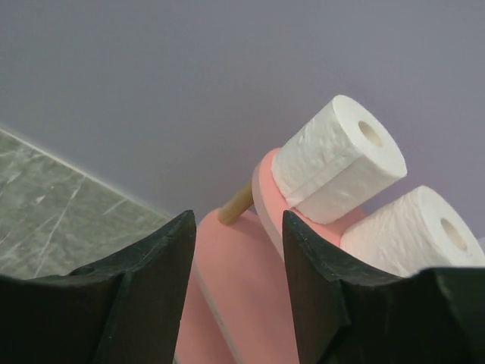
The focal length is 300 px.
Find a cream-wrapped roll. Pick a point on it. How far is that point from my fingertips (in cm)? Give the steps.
Where the fingertips would meet: pixel (237, 217), depth ~ 14.9 cm
Cream-wrapped roll: pixel (342, 158), depth ~ 28.2 cm
Ahead = object depth - fingertip depth = 28.2 - 14.9 = 13.3 cm
Right of the fingertips ~ 9.5 cm
Down from the fingertips ~ -3.9 cm
Total distance = sqrt(ahead**2 + right**2 + down**2) = sqrt(13.3**2 + 9.5**2 + (-3.9)**2) = 16.8 cm
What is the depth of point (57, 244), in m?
0.51
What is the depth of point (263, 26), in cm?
38.0
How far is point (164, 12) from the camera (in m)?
0.38
